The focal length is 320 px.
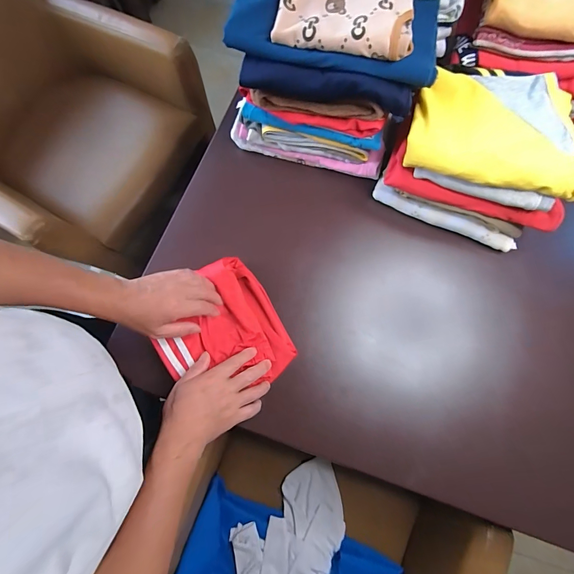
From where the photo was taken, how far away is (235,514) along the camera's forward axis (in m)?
0.82

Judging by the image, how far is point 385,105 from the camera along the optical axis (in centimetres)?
47.2

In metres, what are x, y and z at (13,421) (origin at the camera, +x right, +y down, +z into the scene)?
(-0.192, 0.093, 0.246)

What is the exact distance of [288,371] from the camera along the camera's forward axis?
585mm

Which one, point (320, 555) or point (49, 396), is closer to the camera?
point (49, 396)

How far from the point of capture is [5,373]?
26.0 centimetres

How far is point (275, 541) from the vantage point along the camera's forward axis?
819mm

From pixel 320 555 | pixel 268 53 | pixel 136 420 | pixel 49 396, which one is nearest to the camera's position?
pixel 49 396

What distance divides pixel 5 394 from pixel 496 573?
82.6cm

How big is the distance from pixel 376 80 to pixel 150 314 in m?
0.47

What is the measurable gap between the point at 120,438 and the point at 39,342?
128 mm

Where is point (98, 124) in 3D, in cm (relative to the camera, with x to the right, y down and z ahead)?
(-62.1, -54.6, 107.6)

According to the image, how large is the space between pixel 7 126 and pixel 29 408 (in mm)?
1132

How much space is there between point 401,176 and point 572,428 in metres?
0.57

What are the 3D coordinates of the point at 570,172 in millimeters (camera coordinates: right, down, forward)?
(414, -168, 427)

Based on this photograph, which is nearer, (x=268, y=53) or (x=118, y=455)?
(x=118, y=455)

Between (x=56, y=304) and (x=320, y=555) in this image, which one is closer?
(x=56, y=304)

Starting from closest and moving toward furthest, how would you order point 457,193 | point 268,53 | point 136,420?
point 136,420 → point 268,53 → point 457,193

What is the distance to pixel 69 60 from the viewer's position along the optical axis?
3.372 feet

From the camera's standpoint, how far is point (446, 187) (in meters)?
0.52

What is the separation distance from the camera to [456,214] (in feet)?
1.88

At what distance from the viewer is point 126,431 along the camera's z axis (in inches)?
14.72

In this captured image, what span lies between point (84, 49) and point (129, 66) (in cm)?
12.5
